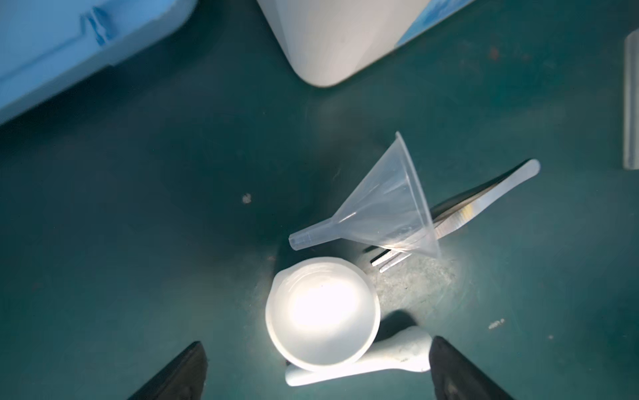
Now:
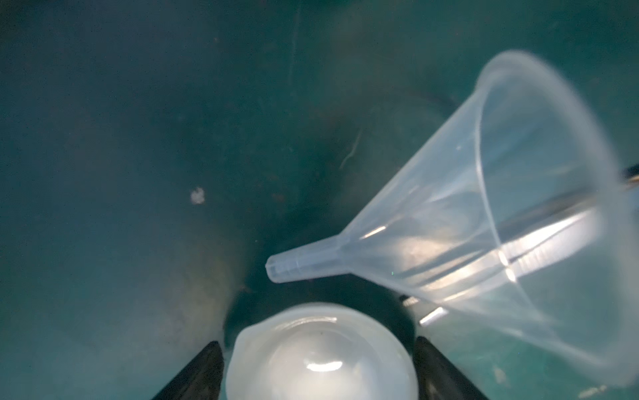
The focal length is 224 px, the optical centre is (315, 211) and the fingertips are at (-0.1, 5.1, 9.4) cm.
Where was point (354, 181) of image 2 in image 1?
[339, 188]
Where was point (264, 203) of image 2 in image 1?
[287, 203]
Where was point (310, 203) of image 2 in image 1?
[314, 202]
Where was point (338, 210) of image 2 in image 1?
[330, 206]
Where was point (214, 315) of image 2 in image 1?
[260, 273]
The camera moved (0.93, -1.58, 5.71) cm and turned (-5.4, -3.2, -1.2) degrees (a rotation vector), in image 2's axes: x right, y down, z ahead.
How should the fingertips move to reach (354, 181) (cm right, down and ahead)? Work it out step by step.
Same point in image 1: (339, 188)
Lens distortion: small
Without the rotation = (339, 188) rotated by (5.4, 3.2, 1.2) degrees = (353, 167)
Shift in y = 167 - 181 = -14 px
Pixels from centre = 167 - 211 = -44 px
Depth = (focal length * move down - pixels from centre * move ahead) / shift = (224 * (-1.58) - (-44) * 5.71) / (-14) = (-353.92 - (-251.24)) / (-14) = -102.68 / (-14) = 7.3 cm
Right of the camera = (x - centre x) * depth / focal length = (354 - 315) * 7.3 / 224 = 1.3 cm
Down from the camera = (y - centre y) * depth / focal length = (181 - 211) * 7.3 / 224 = -1.0 cm
Offset = (right, down, depth) - fingertips = (1.3, -1.0, 7.3) - (-0.1, 5.1, 9.4) = (1.4, -6.1, -2.1) cm
If I closed now, would that point be between the fingertips? no
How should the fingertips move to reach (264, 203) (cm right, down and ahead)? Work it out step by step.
Same point in image 1: (287, 203)
Lens distortion: small
Without the rotation = (287, 203) rotated by (5.4, 3.2, 1.2) degrees = (300, 181)
Shift in x = 300 - 264 = 36 px
Pixels from centre = 300 - 315 = -15 px
Depth = (focal length * move right - pixels from centre * move ahead) / shift = (224 * 0.93 - (-15) * 5.71) / 36 = (208.32 - (-85.65)) / 36 = 293.97 / 36 = 8.2 cm
Right of the camera = (x - centre x) * depth / focal length = (264 - 315) * 8.2 / 224 = -1.9 cm
Down from the camera = (y - centre y) * depth / focal length = (203 - 211) * 8.2 / 224 = -0.3 cm
Offset = (right, down, depth) - fingertips = (-1.9, -0.3, 8.2) - (-0.1, 5.1, 9.4) = (-1.8, -5.4, -1.2) cm
If I closed now, would that point be between the fingertips? no
